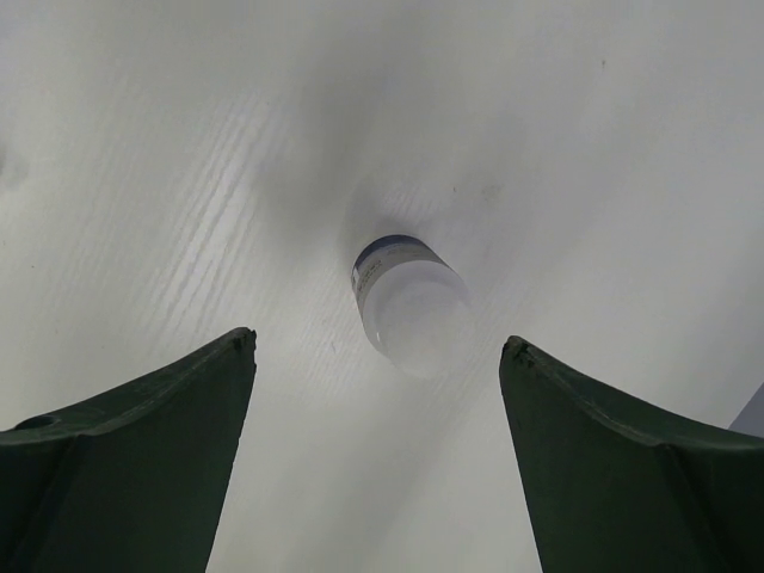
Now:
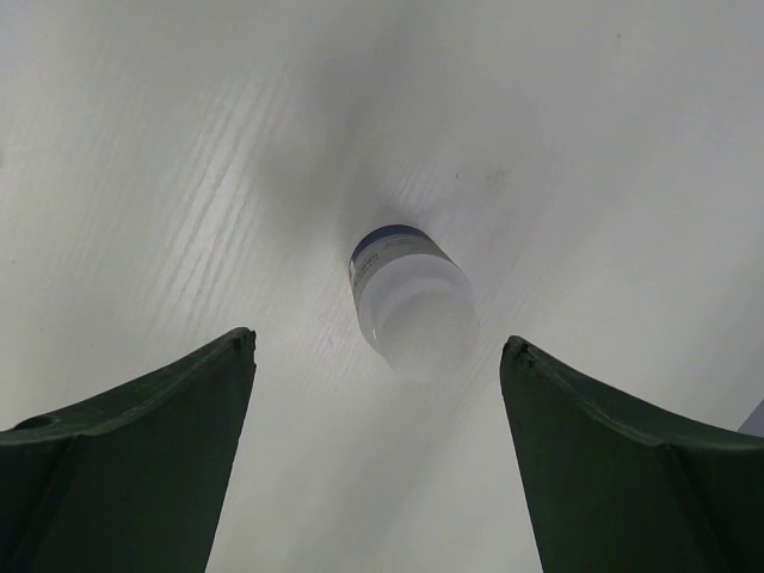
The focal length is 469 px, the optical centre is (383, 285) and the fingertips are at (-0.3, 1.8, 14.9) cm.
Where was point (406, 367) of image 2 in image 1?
[408, 366]
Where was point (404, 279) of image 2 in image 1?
[406, 284]
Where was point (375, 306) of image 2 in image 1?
[378, 309]
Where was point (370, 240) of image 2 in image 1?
[373, 249]
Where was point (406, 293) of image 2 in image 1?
[408, 296]
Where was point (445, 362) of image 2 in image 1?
[445, 362]
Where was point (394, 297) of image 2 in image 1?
[397, 301]
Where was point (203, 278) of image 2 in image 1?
[213, 284]
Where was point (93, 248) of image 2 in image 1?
[110, 254]
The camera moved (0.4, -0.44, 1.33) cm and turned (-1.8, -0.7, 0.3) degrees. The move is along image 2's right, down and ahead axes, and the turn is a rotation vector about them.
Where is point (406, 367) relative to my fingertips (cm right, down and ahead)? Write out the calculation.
Same point in image 1: (408, 366)
Lens distortion: small
Corrected for the turn = (408, 366) rotated by (1.8, 0.7, -0.3) degrees = (414, 351)
Parallax in y = 351 − 367 = -16 px
Pixels from centre = 351 − 285 = 66 px
Depth = (focal length × move down − pixels from centre × move ahead) ÷ parallax = (469 × (-0.44) − 66 × 1.33) ÷ (-16) = (-206.36 − 87.78) ÷ (-16) = -294.14 ÷ (-16) = 18.4 cm
Right of the camera = (x − centre x) × depth ÷ focal length = (406 − 383) × 18.4 ÷ 469 = 0.9 cm
Down from the camera = (y − centre y) × depth ÷ focal length = (367 − 285) × 18.4 ÷ 469 = 3.2 cm
From the fingertips = (right, down, depth) − fingertips = (0.9, 3.2, 18.4) − (-0.3, 1.8, 14.9) = (1.2, 1.4, 3.5) cm
Would closing now pinch that exact spot? no
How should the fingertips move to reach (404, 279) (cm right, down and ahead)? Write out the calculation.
Same point in image 1: (406, 284)
Lens distortion: small
Corrected for the turn = (406, 284) rotated by (1.8, 0.7, -0.3) degrees = (412, 269)
Parallax in y = 269 − 279 = -10 px
Pixels from centre = 269 − 285 = -16 px
Depth = (focal length × move down − pixels from centre × move ahead) ÷ parallax = (469 × (-0.44) − (-16) × 1.33) ÷ (-10) = (-206.36 − (-21.28)) ÷ (-10) = -185.08 ÷ (-10) = 18.5 cm
Right of the camera = (x − centre x) × depth ÷ focal length = (404 − 383) × 18.5 ÷ 469 = 0.8 cm
Down from the camera = (y − centre y) × depth ÷ focal length = (279 − 285) × 18.5 ÷ 469 = -0.2 cm
From the fingertips = (right, down, depth) − fingertips = (0.8, -0.2, 18.5) − (-0.3, 1.8, 14.9) = (1.1, -2.0, 3.6) cm
Would closing now pinch that exact spot? no
